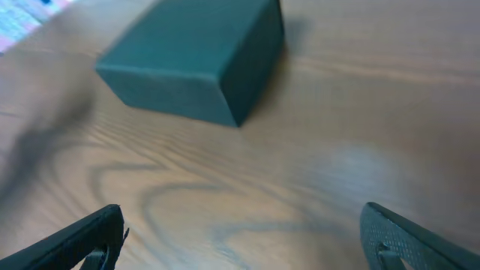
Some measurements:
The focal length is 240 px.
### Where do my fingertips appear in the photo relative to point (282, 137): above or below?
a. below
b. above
a

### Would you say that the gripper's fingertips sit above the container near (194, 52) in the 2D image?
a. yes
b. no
b

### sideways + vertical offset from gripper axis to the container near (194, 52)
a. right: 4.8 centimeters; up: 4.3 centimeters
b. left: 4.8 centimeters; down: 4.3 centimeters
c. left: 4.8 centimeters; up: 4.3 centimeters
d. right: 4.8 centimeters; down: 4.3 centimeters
c

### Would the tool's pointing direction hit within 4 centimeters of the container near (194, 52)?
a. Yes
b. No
b

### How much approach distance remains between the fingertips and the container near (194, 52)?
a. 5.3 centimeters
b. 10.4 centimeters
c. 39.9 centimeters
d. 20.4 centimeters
d

